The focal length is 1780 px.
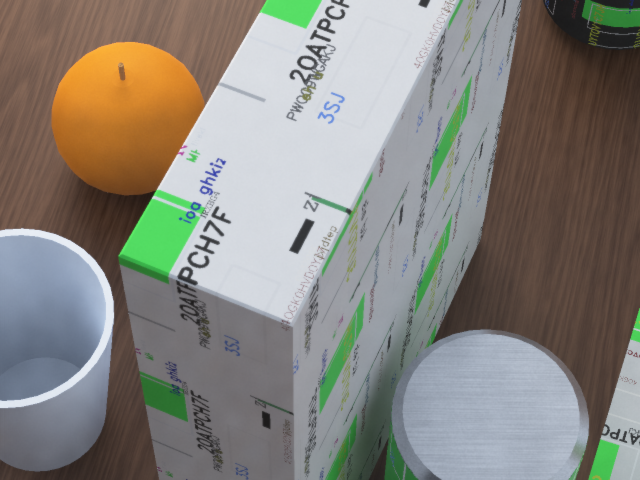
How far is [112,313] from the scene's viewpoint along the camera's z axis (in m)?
0.70

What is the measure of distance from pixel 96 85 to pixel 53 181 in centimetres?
7.0

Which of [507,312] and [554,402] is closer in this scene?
[554,402]

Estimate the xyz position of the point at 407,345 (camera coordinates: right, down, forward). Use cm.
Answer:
(3.6, 4.3, 72.4)

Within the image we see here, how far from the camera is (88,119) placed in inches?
31.02

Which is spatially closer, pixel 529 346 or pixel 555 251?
pixel 529 346

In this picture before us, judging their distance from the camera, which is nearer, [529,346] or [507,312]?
[529,346]

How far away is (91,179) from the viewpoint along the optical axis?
806 mm

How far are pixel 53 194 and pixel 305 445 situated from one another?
29.6 cm

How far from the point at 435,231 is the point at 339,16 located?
0.16m

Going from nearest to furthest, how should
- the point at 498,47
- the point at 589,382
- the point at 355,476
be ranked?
1. the point at 498,47
2. the point at 355,476
3. the point at 589,382

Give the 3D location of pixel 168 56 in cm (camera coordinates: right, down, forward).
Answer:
(-6.9, -8.4, 81.0)

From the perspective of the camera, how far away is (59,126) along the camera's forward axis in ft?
2.62

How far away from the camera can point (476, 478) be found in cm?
64.9

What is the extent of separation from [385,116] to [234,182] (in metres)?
0.05

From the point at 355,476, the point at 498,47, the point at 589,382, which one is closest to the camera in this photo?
the point at 498,47

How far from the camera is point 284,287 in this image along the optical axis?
19.48 inches

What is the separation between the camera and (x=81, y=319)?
75.3 cm

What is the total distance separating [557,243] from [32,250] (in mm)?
248

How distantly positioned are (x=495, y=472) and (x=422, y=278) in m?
0.09

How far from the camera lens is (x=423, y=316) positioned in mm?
737

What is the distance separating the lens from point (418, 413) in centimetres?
66.2

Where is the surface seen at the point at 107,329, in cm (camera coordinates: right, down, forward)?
(-8.3, 3.5, 69.9)
